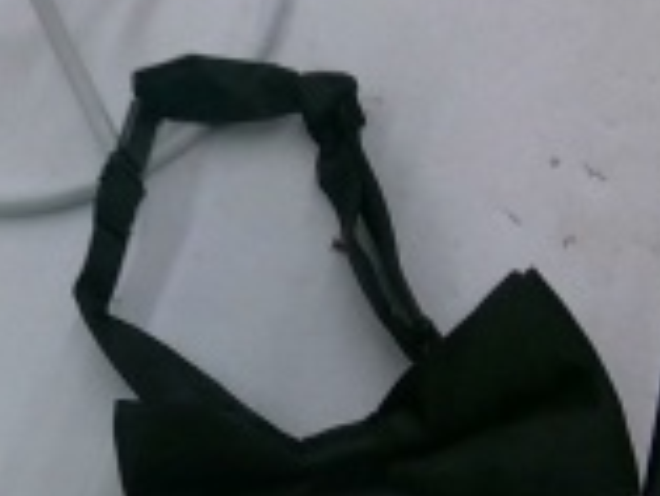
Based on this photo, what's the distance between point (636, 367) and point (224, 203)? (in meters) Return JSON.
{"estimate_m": 0.101}
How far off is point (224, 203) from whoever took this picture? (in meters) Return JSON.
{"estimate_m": 0.229}
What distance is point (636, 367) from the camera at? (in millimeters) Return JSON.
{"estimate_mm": 196}
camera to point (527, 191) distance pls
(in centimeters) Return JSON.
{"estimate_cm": 21.8}
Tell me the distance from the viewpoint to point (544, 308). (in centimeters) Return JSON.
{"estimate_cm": 18.0}
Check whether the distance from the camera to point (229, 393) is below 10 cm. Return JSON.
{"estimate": false}
